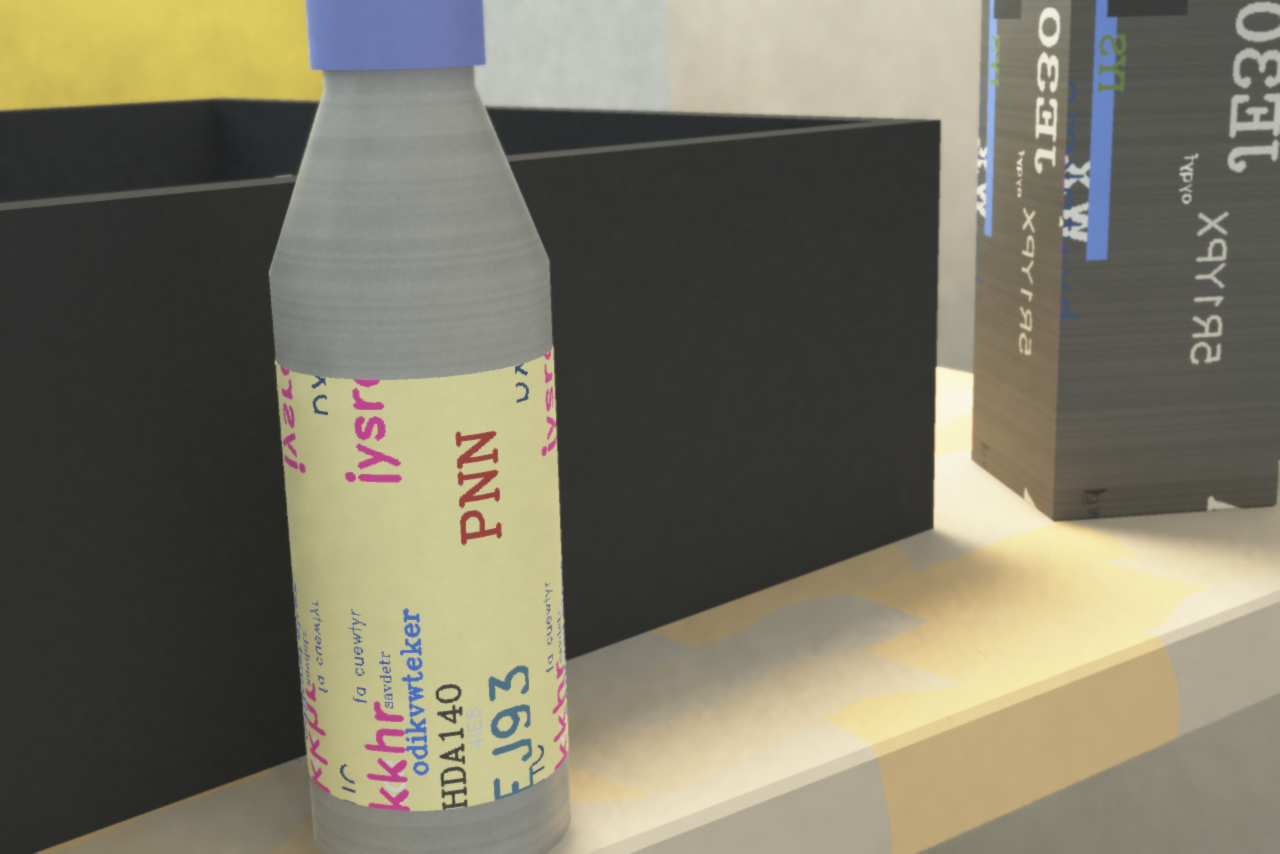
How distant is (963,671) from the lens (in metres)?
0.386

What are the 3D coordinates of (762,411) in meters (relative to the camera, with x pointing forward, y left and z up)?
(0.432, -0.032, 0.004)

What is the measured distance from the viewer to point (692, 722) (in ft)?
1.186

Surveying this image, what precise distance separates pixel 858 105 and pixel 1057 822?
376 mm

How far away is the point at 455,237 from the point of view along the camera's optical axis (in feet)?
0.895

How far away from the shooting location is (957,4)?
78.9 cm

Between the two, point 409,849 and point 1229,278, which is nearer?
point 409,849

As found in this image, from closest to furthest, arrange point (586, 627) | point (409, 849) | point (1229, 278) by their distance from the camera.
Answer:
point (409, 849) < point (586, 627) < point (1229, 278)

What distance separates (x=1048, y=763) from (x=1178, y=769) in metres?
0.412

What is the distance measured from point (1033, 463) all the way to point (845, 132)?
5.18 inches

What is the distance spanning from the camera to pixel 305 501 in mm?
286

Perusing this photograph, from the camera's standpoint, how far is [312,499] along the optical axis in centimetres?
28.5

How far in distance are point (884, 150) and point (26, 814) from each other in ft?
0.895

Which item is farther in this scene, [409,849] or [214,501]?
[214,501]

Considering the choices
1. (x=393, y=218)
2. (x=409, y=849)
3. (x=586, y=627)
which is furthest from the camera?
(x=586, y=627)

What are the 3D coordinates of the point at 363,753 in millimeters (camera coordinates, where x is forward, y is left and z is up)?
(291, 49, -57)

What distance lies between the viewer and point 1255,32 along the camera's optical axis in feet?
1.538

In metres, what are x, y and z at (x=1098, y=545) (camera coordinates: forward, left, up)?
(0.473, -0.131, -0.034)

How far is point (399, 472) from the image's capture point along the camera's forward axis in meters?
0.277

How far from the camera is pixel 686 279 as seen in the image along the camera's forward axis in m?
0.406

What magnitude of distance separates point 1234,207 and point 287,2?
79.2 cm

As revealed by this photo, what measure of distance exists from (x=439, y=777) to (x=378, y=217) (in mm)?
98

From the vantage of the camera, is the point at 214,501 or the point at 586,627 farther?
the point at 586,627
